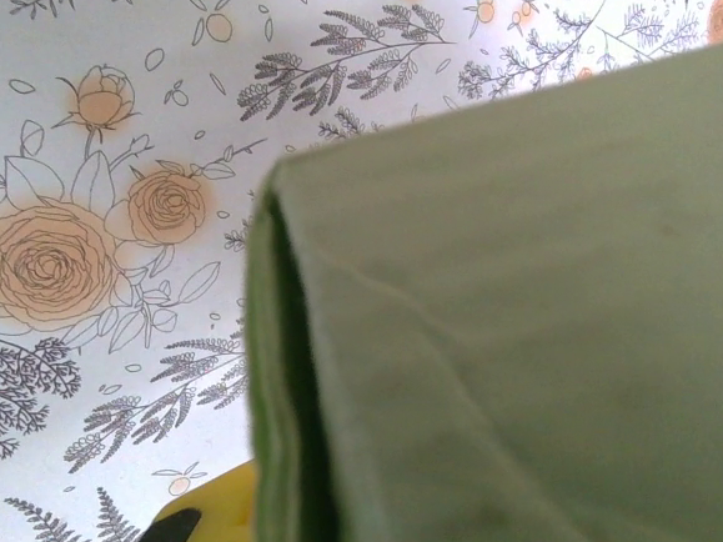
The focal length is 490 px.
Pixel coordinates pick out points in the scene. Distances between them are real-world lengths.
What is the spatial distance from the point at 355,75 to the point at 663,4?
25.1cm

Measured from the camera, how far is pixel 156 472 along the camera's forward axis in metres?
0.193

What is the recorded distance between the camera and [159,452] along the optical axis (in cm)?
19.1

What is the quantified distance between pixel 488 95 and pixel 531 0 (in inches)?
2.17

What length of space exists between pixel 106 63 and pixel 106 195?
4.2cm

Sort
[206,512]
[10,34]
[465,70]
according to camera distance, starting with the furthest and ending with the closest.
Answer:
[465,70]
[10,34]
[206,512]

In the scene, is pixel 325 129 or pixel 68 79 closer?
pixel 68 79

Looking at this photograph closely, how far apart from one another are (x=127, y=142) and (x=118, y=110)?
10mm

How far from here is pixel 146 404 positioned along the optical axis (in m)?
0.184

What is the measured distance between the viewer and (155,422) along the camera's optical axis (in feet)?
0.617

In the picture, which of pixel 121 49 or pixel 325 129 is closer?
pixel 121 49

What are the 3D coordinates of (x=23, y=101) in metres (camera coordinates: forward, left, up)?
(0.143, 0.101, 0.050)

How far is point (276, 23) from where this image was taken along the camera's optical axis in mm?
180

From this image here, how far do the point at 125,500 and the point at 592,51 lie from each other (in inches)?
13.15

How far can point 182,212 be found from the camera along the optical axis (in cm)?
17.6

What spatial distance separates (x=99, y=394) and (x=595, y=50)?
0.315 meters

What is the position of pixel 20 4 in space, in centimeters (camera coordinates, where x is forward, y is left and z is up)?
(13.8, 9.8, 7.6)

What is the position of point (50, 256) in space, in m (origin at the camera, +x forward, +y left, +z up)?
(0.156, 0.101, 0.005)

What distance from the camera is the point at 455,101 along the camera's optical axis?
9.37 inches

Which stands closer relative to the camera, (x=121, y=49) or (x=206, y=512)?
(x=206, y=512)

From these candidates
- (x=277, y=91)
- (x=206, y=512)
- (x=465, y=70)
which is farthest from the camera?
(x=465, y=70)

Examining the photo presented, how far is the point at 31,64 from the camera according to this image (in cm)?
14.2

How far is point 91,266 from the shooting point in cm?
16.3
